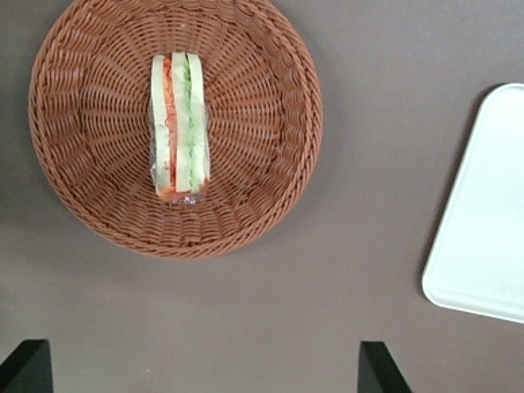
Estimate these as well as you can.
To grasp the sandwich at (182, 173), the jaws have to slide left.
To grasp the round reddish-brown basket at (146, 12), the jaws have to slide left.
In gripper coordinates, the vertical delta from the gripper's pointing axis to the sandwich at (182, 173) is 8 mm up.
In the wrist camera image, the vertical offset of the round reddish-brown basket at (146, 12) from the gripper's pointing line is 159 mm up.
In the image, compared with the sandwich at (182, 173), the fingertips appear lower.
